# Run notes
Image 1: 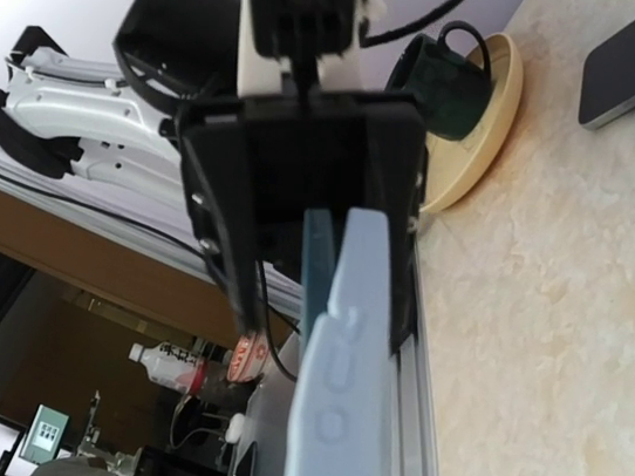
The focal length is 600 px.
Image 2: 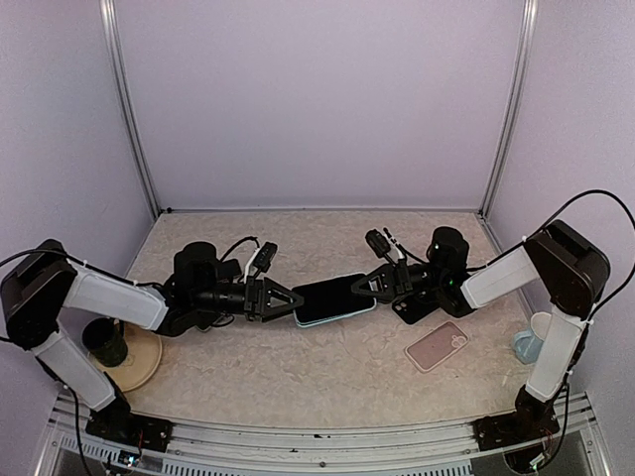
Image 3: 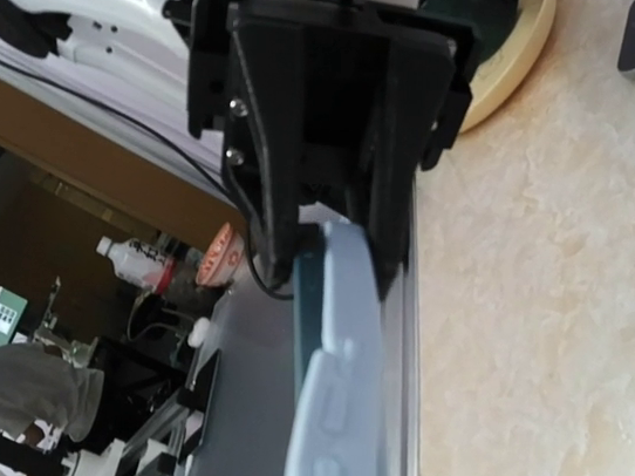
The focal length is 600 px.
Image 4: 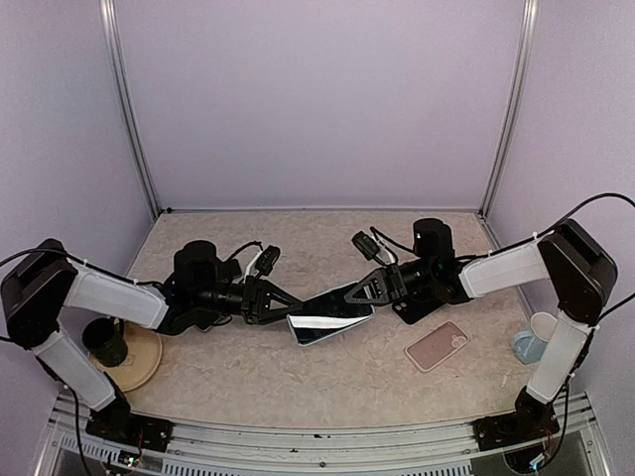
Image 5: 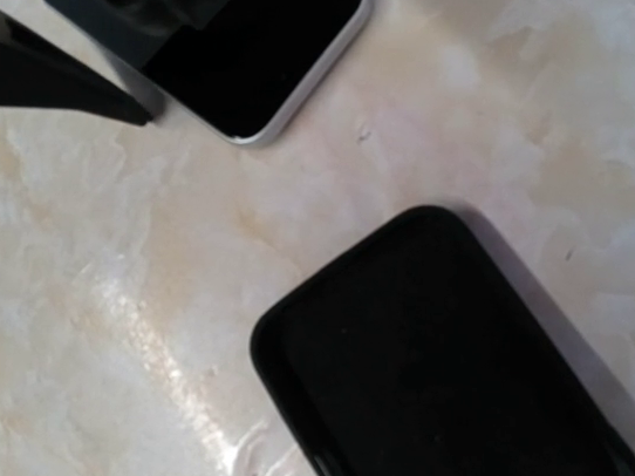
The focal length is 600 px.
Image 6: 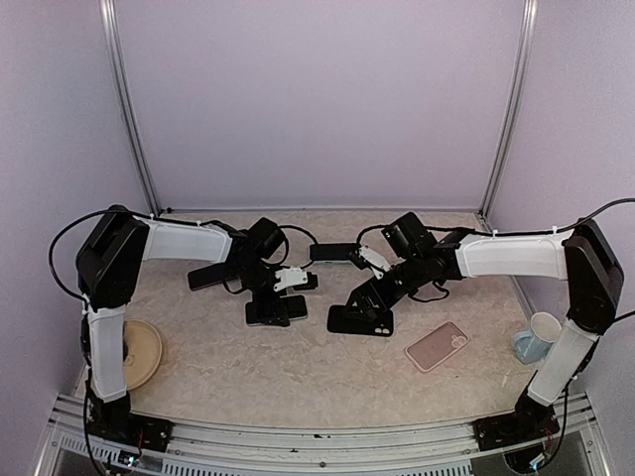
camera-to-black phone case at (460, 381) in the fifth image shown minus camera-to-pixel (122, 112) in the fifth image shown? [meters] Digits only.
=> -0.04
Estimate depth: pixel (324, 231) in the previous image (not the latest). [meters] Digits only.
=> 0.19
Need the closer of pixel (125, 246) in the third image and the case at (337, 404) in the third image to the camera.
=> case at (337, 404) in the third image
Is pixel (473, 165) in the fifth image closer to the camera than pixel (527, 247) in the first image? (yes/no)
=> yes
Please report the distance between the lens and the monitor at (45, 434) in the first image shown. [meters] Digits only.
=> 3.46
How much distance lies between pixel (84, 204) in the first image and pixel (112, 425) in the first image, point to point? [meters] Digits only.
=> 4.84
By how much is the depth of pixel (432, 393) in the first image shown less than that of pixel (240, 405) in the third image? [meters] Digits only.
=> 0.23
